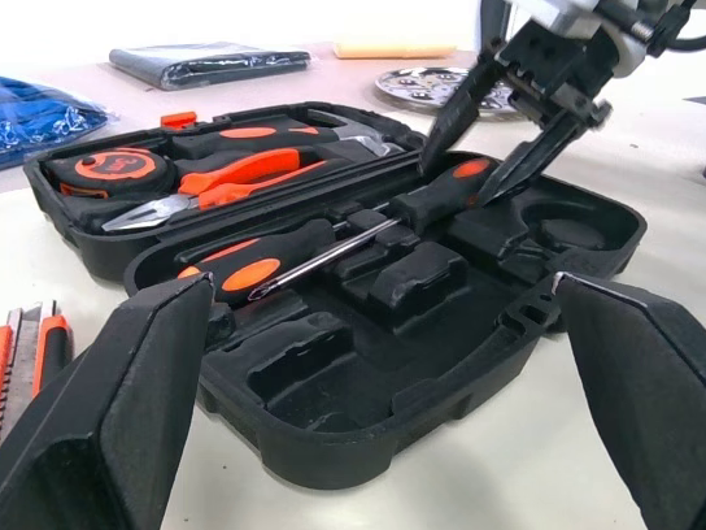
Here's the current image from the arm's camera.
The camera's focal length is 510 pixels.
Query: I need to know: is pixel (434, 482) nearer the camera than pixel (497, 240) is?
Result: yes
Query: I need to know: is pixel (521, 179) nearer the camera than pixel (175, 264) is?
Result: no
Query: I need to know: is pixel (574, 201) nearer the camera than pixel (672, 5) is?
Result: no
Query: How far is pixel (672, 5) to pixel (521, 179)? Reply in plain English.
Result: They're about 10.5 centimeters apart.
Query: What is the Euclidean distance between pixel (434, 482) and pixel (574, 201)? Reply in plain English.
Result: About 19.9 centimeters, straight-line.
Query: depth from camera for pixel (162, 152)
Reply in plain English.
Result: 33.6 centimeters.
Query: Give me the direct distance from pixel (175, 264) to pixel (497, 240). Reply in plain English.
Result: The distance is about 15.3 centimeters.
